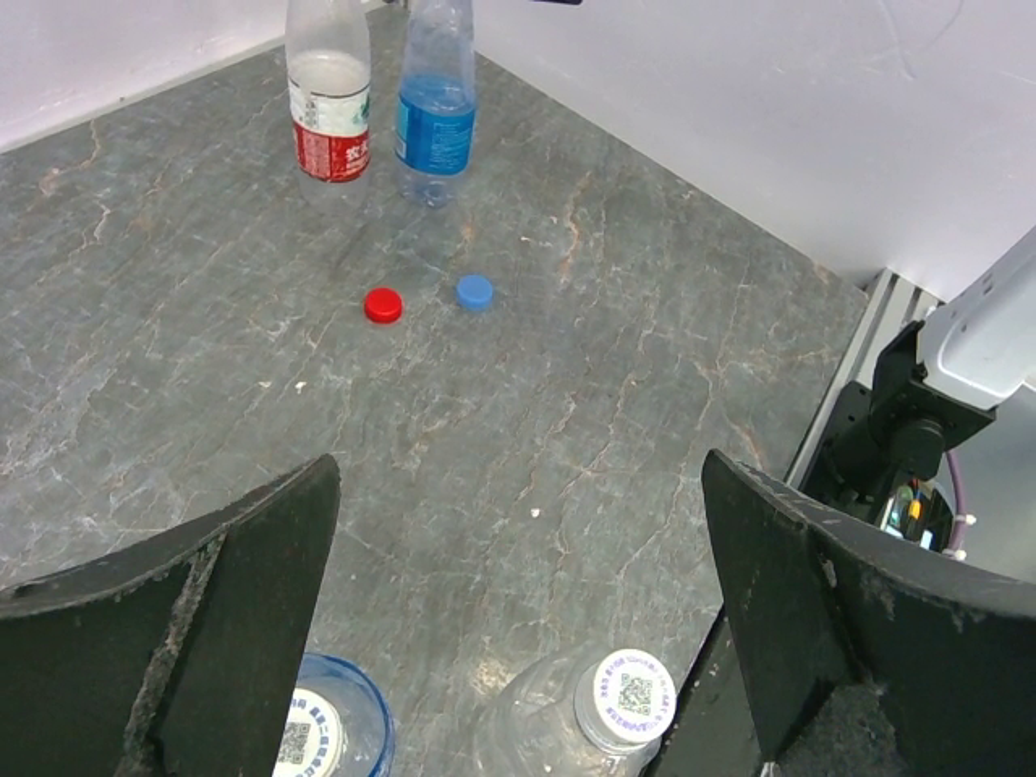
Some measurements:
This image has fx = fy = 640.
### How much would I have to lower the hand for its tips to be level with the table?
0.299 m

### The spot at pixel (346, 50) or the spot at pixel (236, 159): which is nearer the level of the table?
The spot at pixel (236, 159)

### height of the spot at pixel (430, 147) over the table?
0.074 m

